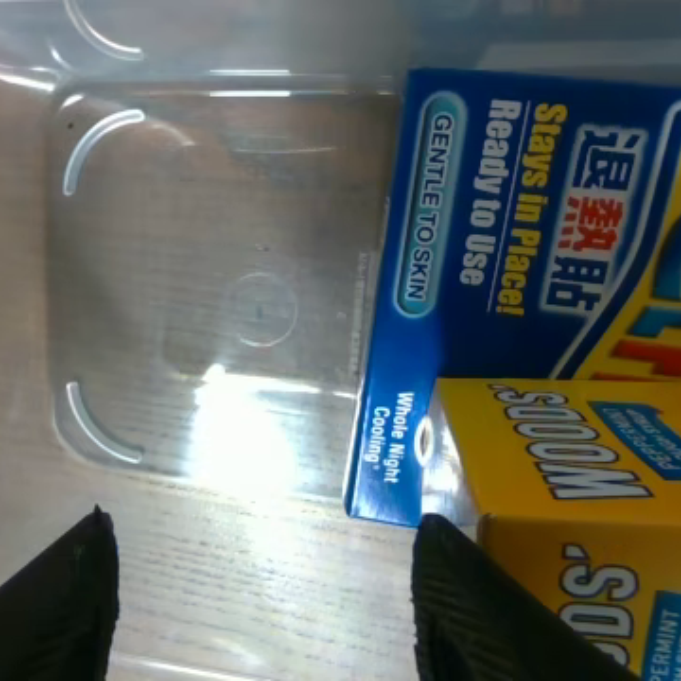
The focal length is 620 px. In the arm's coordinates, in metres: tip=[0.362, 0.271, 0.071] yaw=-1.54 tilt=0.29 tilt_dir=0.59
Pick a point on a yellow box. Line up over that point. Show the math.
Yellow box: pixel (676, 498)
Spot straight below the gripper: (311, 411)
Error right in the picture ~ 0.063 m
Error up in the picture ~ 0.011 m (measured parallel to the ground, though from here the point appears below the landing spot)
Picture right, in the arm's axes = (cos(yaw), sin(yaw)) = (cos(-1.54), sin(-1.54)) = (0.031, -1.000)
Picture up, in the arm's axes = (-sin(yaw), cos(yaw)) = (1.000, 0.031)
Move = error right * picture right + error up * picture up = 0.063 * (0.031, -1.000) + 0.011 * (1.000, 0.031) = (0.013, -0.063) m
New position = tip + move = (0.362, 0.271) + (0.013, -0.063) = (0.375, 0.208) m
Length of the move = sqrt(0.013**2 + (-0.063)**2) = 0.064 m
Lined up already (within 0.02 m)? 0.064 >= 0.02, so no
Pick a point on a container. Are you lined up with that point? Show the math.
Container: pixel (112, 161)
Spot straight below the gripper: (311, 411)
Error right in the picture ~ -0.055 m
Error up in the picture ~ 0.069 m
Picture right, in the arm's axes = (cos(yaw), sin(yaw)) = (cos(-1.54), sin(-1.54)) = (0.031, -1.000)
Picture up, in the arm's axes = (-sin(yaw), cos(yaw)) = (1.000, 0.031)
Move = error right * picture right + error up * picture up = -0.055 * (0.031, -1.000) + 0.069 * (1.000, 0.031) = (0.067, 0.057) m
New position = tip + move = (0.362, 0.271) + (0.067, 0.057) = (0.429, 0.328) m
Length of the move = sqrt(0.067**2 + 0.057**2) = 0.088 m
Lined up (within 0.02 m)? 0.088 >= 0.02, so no
